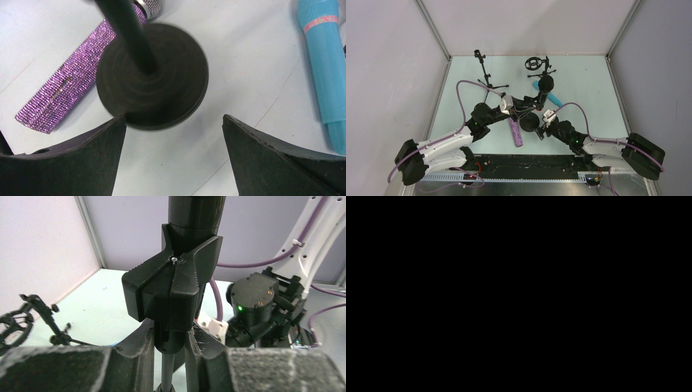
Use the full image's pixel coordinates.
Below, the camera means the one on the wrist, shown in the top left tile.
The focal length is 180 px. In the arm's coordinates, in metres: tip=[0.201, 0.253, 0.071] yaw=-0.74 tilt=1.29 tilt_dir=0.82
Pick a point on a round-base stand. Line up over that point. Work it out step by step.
Round-base stand: at (153, 77)
Going straight down, the gripper lands at: (173, 119)
Error right in the image ≈ -0.017 m
Error up in the image ≈ 0.032 m
Image right, in the arm's axes = (cos(yaw), sin(yaw)) = (cos(-0.74), sin(-0.74)) = (0.738, -0.674)
Image up, in the arm's axes = (-sin(yaw), cos(yaw)) = (0.674, 0.738)
Move = error right * image right + error up * image up = -0.017 * (0.738, -0.674) + 0.032 * (0.674, 0.738) = (0.009, 0.035) m
Goal = tip + move = (0.201, 0.253) + (0.009, 0.035) = (0.210, 0.288) m
Length of the move = sqrt(0.009^2 + 0.035^2) = 0.036 m
Lined up before the move (within 0.02 m)? 0.036 >= 0.02, so no
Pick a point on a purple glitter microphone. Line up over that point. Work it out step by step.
Purple glitter microphone: at (77, 90)
Going straight down, the gripper lands at: (173, 119)
Error right in the image ≈ -0.105 m
Error up in the image ≈ 0.042 m
Image right, in the arm's axes = (cos(yaw), sin(yaw)) = (cos(-0.74), sin(-0.74)) = (0.738, -0.674)
Image up, in the arm's axes = (-sin(yaw), cos(yaw)) = (0.674, 0.738)
Move = error right * image right + error up * image up = -0.105 * (0.738, -0.674) + 0.042 * (0.674, 0.738) = (-0.049, 0.102) m
Goal = tip + move = (0.201, 0.253) + (-0.049, 0.102) = (0.152, 0.355) m
Length of the move = sqrt((-0.049)^2 + 0.102^2) = 0.113 m
Lined up before the move (within 0.02 m)? 0.113 >= 0.02, so no
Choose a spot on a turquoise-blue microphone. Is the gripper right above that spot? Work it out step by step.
Turquoise-blue microphone: at (324, 69)
Going straight down, the gripper lands at: (173, 119)
Error right in the image ≈ 0.191 m
Error up in the image ≈ 0.076 m
Image right, in the arm's axes = (cos(yaw), sin(yaw)) = (cos(-0.74), sin(-0.74)) = (0.738, -0.674)
Image up, in the arm's axes = (-sin(yaw), cos(yaw)) = (0.674, 0.738)
Move = error right * image right + error up * image up = 0.191 * (0.738, -0.674) + 0.076 * (0.674, 0.738) = (0.192, -0.073) m
Goal = tip + move = (0.201, 0.253) + (0.192, -0.073) = (0.393, 0.180) m
Length of the move = sqrt(0.192^2 + (-0.073)^2) = 0.205 m
Lined up (within 0.02 m)? 0.205 >= 0.02, so no
